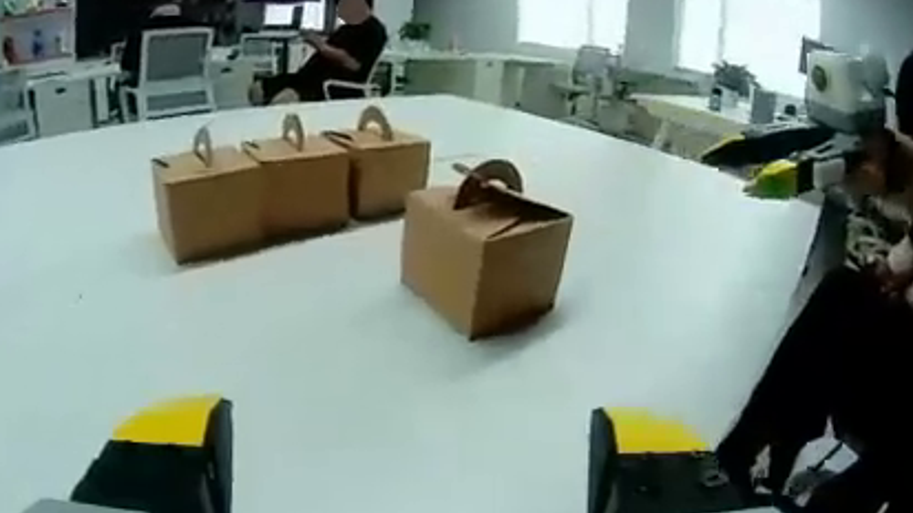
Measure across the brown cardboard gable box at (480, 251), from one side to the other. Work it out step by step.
Physical size ≈ 10.8 cm
Opposite edges: (433, 305), (527, 199)
Size in pixels = √((527 − 433)² + (305 − 199)²) = 142 px
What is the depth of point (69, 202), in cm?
52.8
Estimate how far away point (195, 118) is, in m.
1.051
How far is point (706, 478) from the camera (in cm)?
6.6
